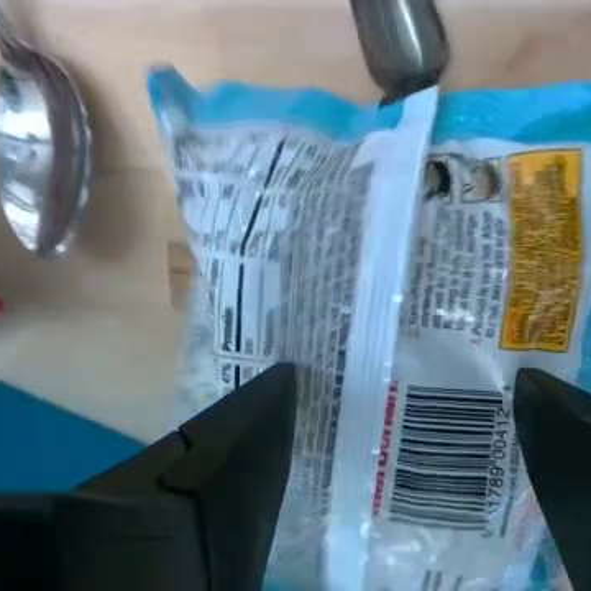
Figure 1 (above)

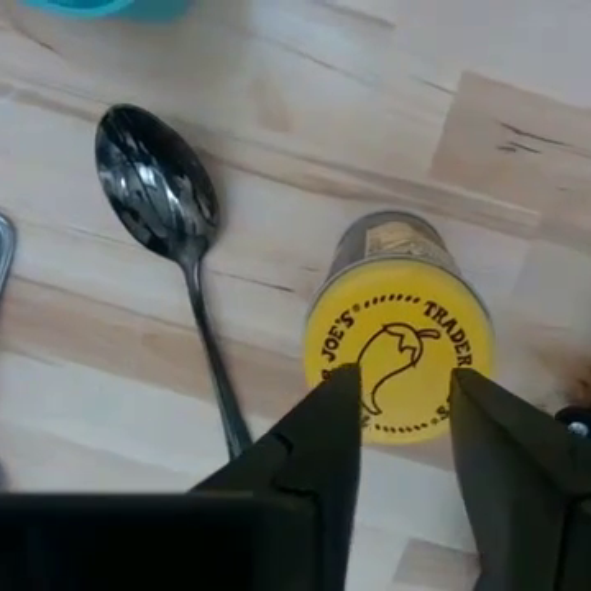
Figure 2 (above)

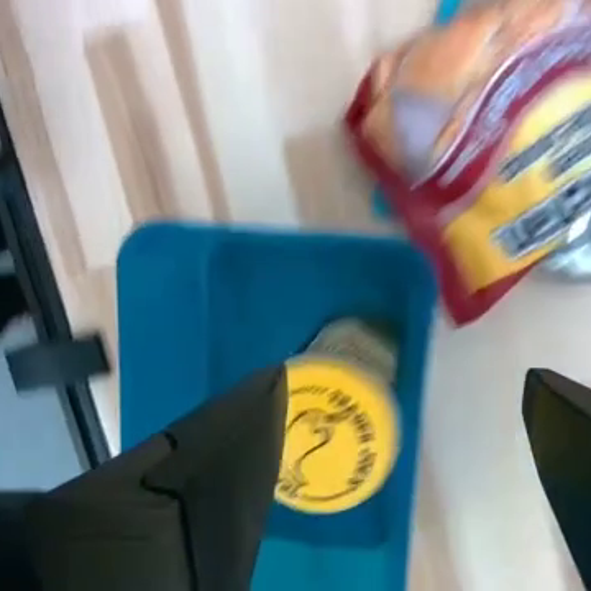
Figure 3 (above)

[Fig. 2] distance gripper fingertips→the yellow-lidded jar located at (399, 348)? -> The fingertips are 23 millimetres from the yellow-lidded jar located at (399, 348).
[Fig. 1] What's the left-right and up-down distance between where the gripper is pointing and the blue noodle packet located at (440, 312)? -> That's 6 millimetres right and 15 millimetres up.
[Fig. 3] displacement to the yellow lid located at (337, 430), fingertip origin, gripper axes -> I'd say 17 millimetres left, 39 millimetres down and 42 millimetres forward.
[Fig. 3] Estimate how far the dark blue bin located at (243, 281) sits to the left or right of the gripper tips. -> Estimate: 70 millimetres left.
